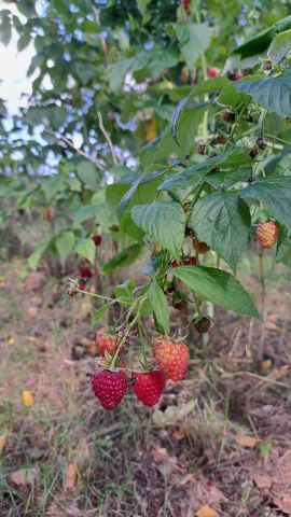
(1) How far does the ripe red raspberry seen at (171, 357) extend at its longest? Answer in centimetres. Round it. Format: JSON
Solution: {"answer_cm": 2}
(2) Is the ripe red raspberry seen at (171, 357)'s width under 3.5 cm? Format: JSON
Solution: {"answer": true}
